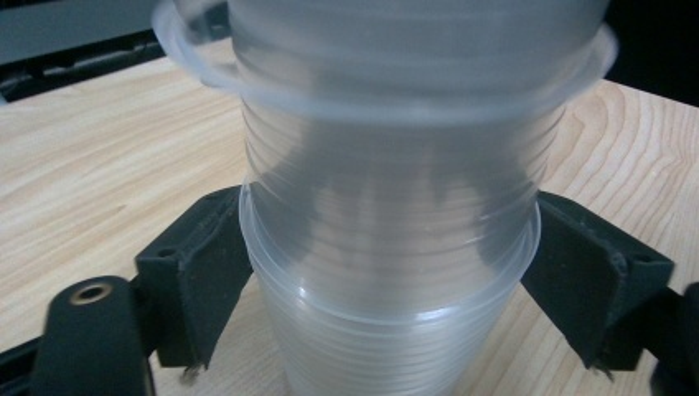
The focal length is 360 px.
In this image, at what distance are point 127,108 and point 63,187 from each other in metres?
0.10

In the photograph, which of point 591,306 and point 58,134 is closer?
point 591,306

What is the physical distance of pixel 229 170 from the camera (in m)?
0.24

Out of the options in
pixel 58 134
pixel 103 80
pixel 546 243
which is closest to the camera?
pixel 546 243

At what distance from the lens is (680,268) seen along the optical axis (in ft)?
0.60

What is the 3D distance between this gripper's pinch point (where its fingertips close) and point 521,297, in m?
0.10

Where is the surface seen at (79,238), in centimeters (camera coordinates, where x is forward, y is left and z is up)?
(19.4, 14.7, -2.2)

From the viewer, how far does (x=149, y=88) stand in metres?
0.32

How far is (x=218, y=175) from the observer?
0.766 feet

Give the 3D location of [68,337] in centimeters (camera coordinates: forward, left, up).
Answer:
(5.2, 4.1, -2.0)

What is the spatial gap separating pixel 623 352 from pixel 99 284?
3.95 inches

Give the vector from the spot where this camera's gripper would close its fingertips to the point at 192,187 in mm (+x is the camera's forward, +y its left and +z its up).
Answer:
(112, 109, 15)

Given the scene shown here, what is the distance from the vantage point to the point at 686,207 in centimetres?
21.7

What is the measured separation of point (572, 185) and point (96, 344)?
0.26 metres

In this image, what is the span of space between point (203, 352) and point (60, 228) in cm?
18.5

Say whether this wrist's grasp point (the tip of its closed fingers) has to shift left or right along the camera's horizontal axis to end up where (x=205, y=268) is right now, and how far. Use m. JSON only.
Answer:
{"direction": "left", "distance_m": 0.039}

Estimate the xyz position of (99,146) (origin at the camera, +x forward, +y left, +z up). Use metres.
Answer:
(0.256, 0.180, 0.038)

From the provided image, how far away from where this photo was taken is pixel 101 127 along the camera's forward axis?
0.27m

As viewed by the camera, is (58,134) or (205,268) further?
(58,134)

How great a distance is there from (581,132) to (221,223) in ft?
0.95

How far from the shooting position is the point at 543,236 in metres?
0.09

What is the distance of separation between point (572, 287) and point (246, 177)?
195 millimetres

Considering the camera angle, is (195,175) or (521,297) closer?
(521,297)

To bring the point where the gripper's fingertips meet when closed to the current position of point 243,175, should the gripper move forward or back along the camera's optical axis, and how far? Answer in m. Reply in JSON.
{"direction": "forward", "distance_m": 0.120}

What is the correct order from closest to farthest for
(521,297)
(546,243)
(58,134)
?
1. (546,243)
2. (521,297)
3. (58,134)

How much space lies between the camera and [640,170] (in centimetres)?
24.2

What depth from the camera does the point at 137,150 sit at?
253mm
